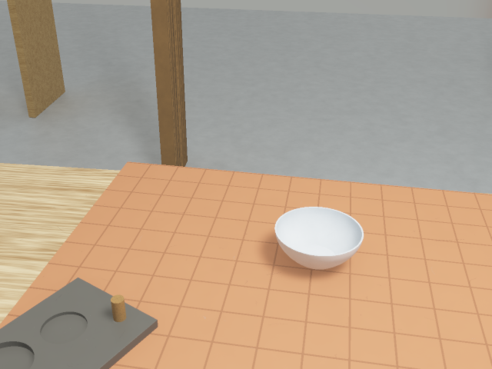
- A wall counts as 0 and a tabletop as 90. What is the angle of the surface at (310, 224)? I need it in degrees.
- 35 degrees
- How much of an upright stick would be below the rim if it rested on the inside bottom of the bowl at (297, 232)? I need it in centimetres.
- 3.7 cm
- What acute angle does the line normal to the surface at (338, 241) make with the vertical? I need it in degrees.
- 45 degrees
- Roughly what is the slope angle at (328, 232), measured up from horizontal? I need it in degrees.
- 48 degrees
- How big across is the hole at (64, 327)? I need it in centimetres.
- 4.3 cm
